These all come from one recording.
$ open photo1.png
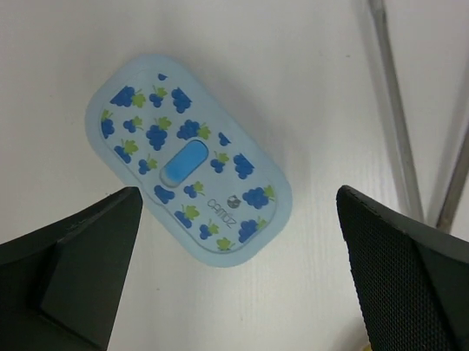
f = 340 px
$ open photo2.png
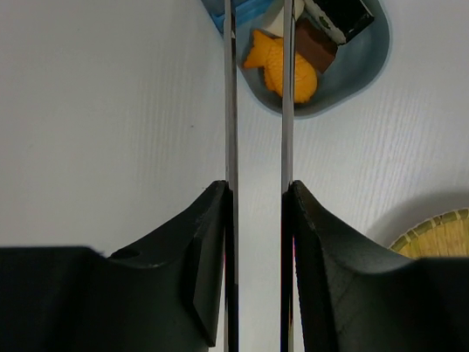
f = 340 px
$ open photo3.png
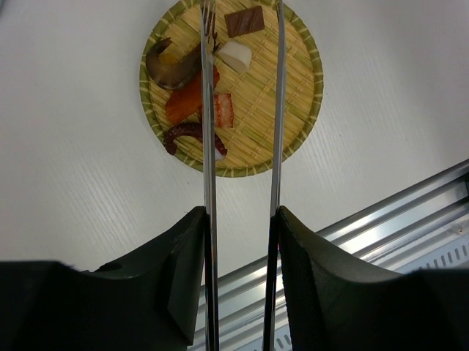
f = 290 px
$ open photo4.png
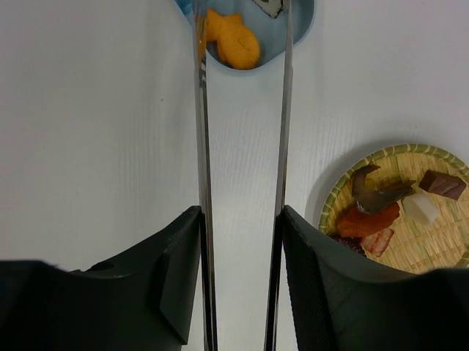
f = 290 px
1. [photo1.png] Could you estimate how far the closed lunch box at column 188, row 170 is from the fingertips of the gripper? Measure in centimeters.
14 centimetres
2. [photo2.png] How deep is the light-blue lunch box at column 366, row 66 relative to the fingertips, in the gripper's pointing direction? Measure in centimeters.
12 centimetres
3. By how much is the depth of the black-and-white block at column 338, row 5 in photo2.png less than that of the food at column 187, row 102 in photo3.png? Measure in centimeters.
5 centimetres
